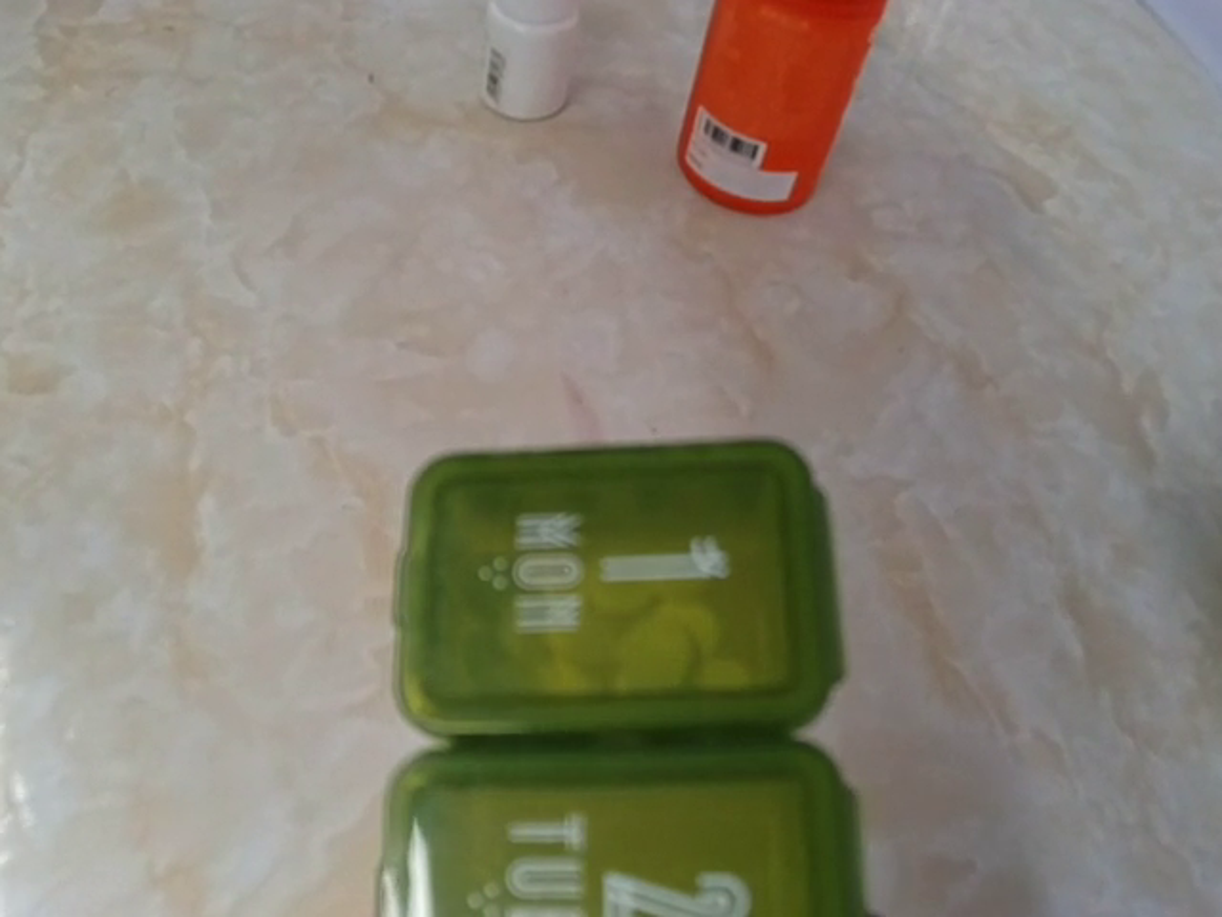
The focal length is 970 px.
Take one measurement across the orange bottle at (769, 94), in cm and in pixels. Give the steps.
True size ~ 4.9 cm
Endpoints: (698, 76), (842, 113)
Apparent size = sqrt((842 - 698)**2 + (113 - 76)**2) = 149 px
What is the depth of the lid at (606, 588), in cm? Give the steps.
True size ~ 4.0 cm
Endpoints: (399, 594), (832, 582)
Apparent size = sqrt((832 - 399)**2 + (594 - 582)**2) = 433 px
Distance = focal length * true size / apparent size = 970 * 4.0 / 433 = 9.0 cm
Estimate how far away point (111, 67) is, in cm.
33.8
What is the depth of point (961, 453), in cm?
29.0
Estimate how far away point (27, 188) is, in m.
0.30
